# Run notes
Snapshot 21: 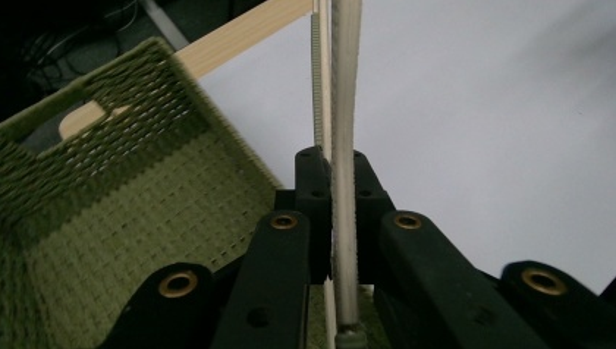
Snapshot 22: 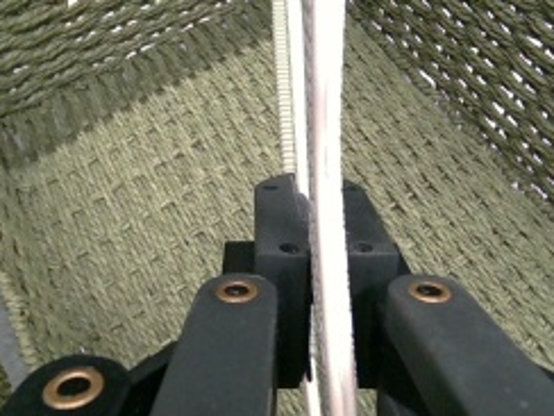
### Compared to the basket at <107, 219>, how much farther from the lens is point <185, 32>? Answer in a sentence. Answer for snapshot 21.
Relative to the camera, point <185, 32> is deeper than the basket at <107, 219> by 108.4 centimeters.

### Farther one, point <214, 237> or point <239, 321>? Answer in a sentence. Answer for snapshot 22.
Of the two, point <214, 237> and point <239, 321>, the farther is point <214, 237>.

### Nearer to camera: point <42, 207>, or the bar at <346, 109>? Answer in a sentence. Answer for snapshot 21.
Of point <42, 207> and the bar at <346, 109>, nearest the camera position is the bar at <346, 109>.

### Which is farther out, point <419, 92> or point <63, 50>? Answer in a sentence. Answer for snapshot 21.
Looking at point <419, 92> and point <63, 50>, the one further back is point <63, 50>.

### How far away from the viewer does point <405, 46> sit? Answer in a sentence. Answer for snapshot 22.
Point <405, 46> sits 31.0 centimeters from the camera.

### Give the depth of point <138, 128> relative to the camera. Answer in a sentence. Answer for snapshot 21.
Point <138, 128> sits 38.3 centimeters from the camera.

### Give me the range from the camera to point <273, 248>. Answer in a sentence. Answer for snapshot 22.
The depth of point <273, 248> is 8.8 centimeters.

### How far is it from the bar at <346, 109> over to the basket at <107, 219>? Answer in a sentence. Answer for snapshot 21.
A string stretched from the bar at <346, 109> to the basket at <107, 219> would measure 37.9 centimeters.

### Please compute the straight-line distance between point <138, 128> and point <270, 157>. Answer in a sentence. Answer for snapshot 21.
Measured in 3D, the distance from point <138, 128> to point <270, 157> is 16.4 centimeters.

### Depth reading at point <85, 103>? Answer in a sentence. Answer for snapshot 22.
Point <85, 103> is at a depth of 32.2 centimeters.

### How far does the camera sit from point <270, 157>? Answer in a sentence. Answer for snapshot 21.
Point <270, 157> appears at a camera distance of 38.4 centimeters.

